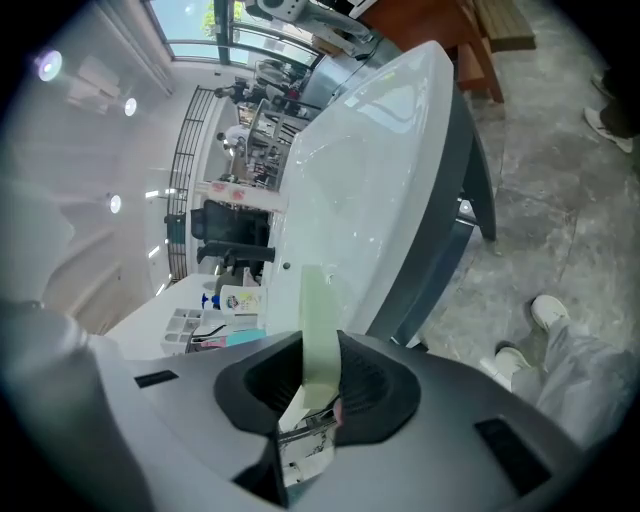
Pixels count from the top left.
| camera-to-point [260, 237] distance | 115 cm |
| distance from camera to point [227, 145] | 296 cm |
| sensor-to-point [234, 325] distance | 141 cm |
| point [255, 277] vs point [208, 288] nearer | point [255, 277] |
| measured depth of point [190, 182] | 378 cm |
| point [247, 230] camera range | 147 cm |
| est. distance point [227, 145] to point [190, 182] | 216 cm |
